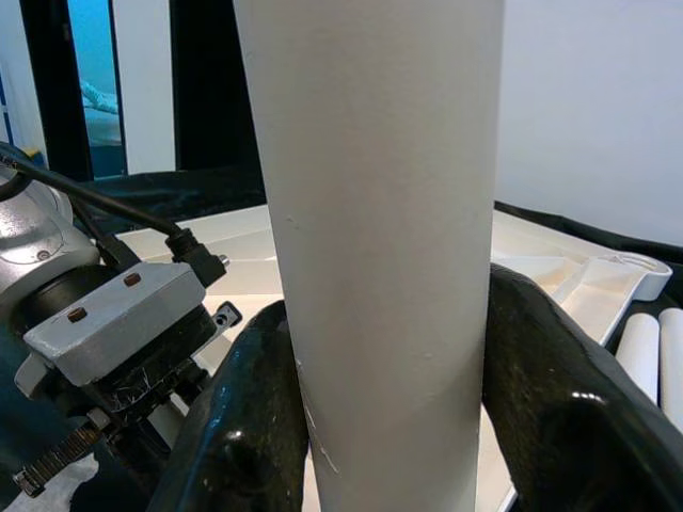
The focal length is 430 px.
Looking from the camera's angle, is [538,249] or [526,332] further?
[538,249]

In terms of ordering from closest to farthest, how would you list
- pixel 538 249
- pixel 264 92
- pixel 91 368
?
pixel 264 92
pixel 91 368
pixel 538 249

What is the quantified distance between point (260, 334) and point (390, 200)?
3.3 cm

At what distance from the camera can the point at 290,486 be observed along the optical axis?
2.64 inches

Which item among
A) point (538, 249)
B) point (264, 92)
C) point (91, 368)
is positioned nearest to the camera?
point (264, 92)

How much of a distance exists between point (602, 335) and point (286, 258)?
1.086ft

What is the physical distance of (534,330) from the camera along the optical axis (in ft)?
0.214

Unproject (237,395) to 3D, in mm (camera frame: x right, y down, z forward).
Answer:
(-14, 22, 62)

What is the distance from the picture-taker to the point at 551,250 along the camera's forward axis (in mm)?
495

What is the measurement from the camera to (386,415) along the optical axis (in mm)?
69

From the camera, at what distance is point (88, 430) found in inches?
6.04

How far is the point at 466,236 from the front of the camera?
0.206ft

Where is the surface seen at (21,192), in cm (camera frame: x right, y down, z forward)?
(-14.2, -2.3, 19.6)

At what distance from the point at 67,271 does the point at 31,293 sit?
16 mm

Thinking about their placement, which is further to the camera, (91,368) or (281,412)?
(91,368)

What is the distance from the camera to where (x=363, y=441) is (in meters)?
0.072

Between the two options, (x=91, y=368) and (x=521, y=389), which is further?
(x=91, y=368)

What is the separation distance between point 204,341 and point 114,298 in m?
0.037

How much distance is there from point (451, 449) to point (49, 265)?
18.7 cm

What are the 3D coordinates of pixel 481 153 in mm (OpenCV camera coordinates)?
(21, -13, 62)

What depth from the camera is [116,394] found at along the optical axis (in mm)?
151

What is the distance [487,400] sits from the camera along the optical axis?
0.245ft

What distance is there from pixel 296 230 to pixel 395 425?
36 millimetres
